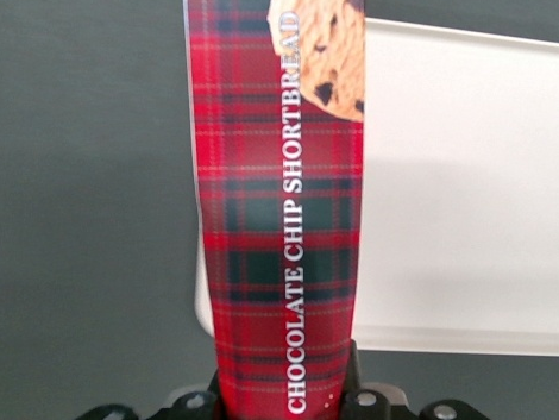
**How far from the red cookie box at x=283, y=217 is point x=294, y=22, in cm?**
4.1 centimeters

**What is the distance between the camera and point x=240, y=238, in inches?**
4.1 inches

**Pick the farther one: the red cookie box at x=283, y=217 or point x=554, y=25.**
point x=554, y=25

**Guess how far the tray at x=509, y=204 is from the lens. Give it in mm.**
386 millimeters

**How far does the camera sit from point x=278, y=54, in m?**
0.096 meters

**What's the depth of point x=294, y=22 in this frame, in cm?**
9.5 centimeters

